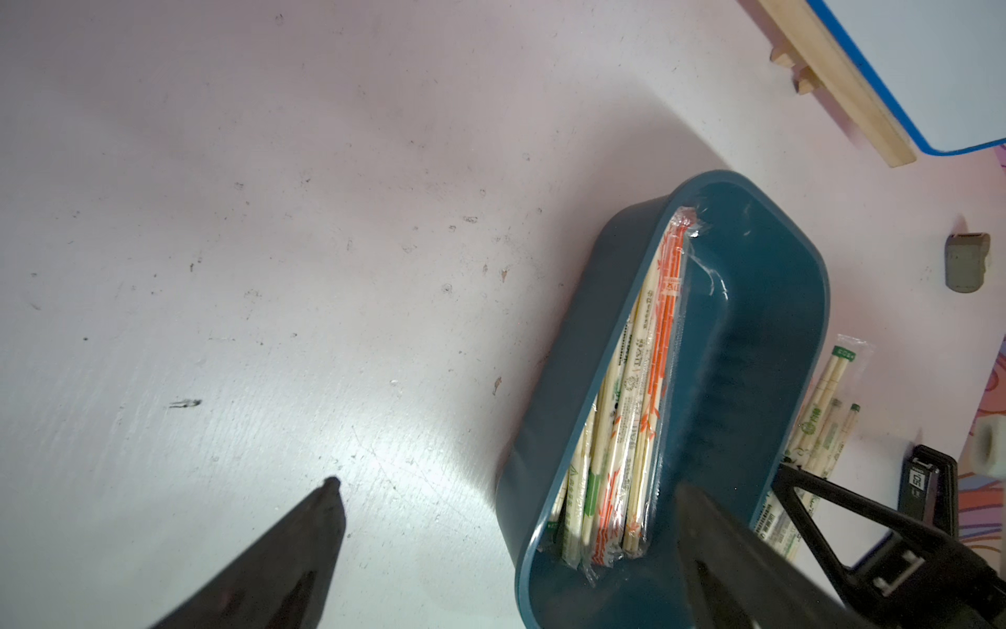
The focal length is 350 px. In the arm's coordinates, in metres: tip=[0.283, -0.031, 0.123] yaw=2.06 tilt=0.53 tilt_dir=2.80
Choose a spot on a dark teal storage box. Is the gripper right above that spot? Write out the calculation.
Dark teal storage box: pixel (756, 317)
Spot straight below the gripper: (425, 383)
Error right in the picture ≈ 0.243 m
Error up in the picture ≈ 0.024 m
Picture right, in the arm's axes = (cos(yaw), sin(yaw)) = (cos(2.06), sin(2.06)) = (-0.470, 0.883)
Picture up, in the arm's axes = (-sin(yaw), cos(yaw)) = (-0.883, -0.470)
Move = error right * picture right + error up * picture up = 0.243 * (-0.470, 0.883) + 0.024 * (-0.883, -0.470) = (-0.135, 0.203) m
Target = tip + move = (0.283, -0.031) + (-0.135, 0.203) = (0.148, 0.172) m
Length of the move = sqrt((-0.135)^2 + 0.203^2) = 0.244 m
Lined up (within 0.02 m)? 0.244 >= 0.02, so no
